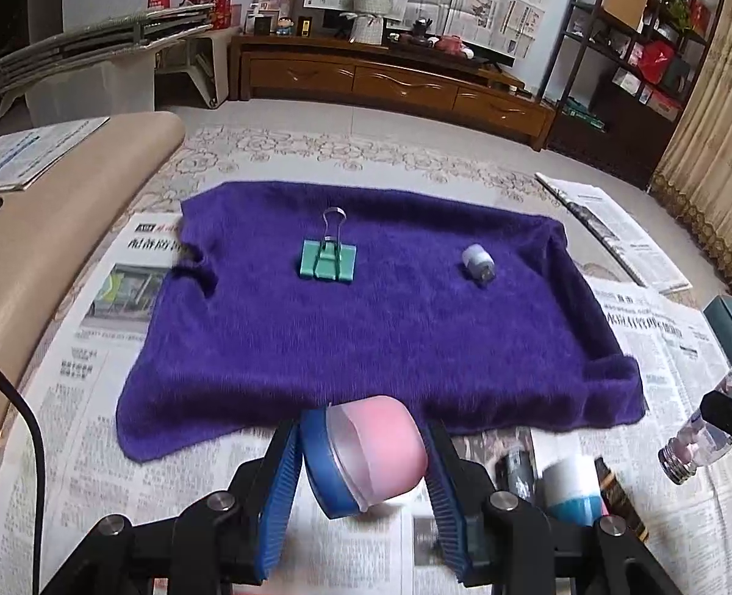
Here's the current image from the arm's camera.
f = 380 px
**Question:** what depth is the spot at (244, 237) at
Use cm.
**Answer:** 30.4 cm.

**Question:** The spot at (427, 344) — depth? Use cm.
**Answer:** 26.1 cm.

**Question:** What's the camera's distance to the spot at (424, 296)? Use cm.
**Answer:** 29.5 cm.

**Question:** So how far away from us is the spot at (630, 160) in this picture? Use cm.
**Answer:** 205.9 cm.

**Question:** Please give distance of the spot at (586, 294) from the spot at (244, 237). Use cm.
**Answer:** 30.2 cm.

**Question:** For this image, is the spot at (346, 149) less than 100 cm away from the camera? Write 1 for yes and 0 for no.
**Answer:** 1

